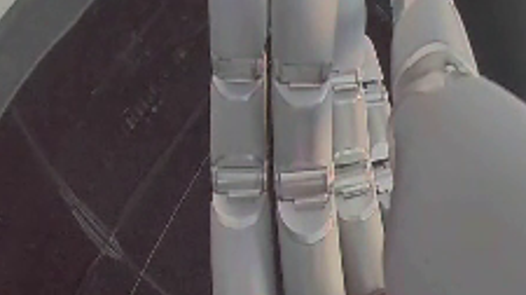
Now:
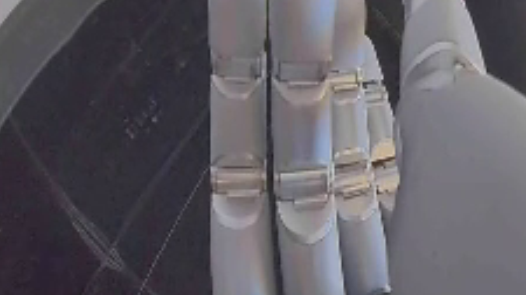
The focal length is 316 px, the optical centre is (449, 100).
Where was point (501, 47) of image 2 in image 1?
[499, 42]
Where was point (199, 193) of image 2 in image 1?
[199, 182]
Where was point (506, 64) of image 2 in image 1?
[503, 60]
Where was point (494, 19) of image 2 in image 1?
[492, 15]
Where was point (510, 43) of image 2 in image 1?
[509, 39]
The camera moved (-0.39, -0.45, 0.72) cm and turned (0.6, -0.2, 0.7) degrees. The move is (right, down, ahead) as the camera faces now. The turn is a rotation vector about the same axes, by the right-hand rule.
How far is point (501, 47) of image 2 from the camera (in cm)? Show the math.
Match in image 1: (499, 42)
Lens distortion: too large to triangulate
Depth by eye ≈ 126.9 cm
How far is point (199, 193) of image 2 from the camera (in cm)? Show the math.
Match in image 1: (199, 182)
Lens distortion: too large to triangulate
Depth by eye ≈ 57.9 cm
